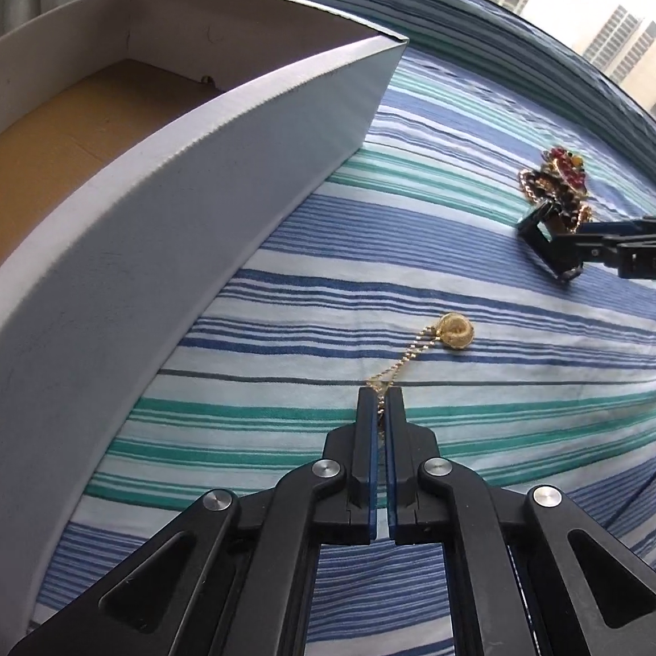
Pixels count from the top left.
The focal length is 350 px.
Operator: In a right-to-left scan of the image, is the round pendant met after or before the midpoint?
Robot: before
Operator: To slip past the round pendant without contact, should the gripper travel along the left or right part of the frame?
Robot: left
